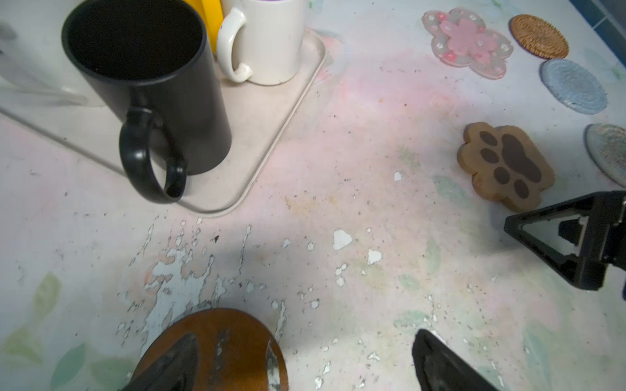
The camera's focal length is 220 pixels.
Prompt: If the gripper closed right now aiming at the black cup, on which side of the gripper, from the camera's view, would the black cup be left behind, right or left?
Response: Left.

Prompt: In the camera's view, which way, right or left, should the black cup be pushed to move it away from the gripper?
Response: Left.

